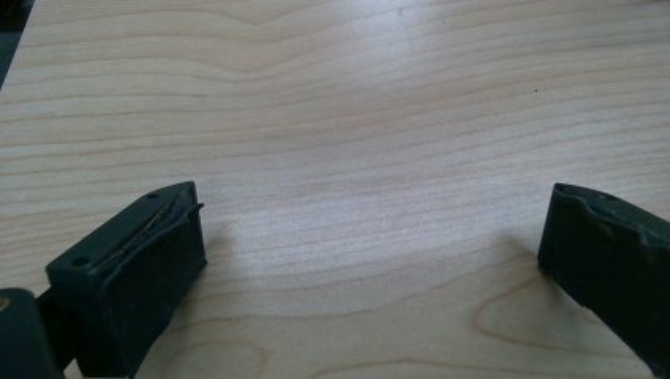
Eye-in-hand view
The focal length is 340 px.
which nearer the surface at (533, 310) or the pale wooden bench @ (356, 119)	The surface at (533, 310)
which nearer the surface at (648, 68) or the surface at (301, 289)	The surface at (301, 289)
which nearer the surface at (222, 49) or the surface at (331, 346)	The surface at (331, 346)
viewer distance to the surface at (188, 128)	4.5 inches
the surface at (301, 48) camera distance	5.1 inches
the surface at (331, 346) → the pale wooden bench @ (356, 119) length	2.8 inches
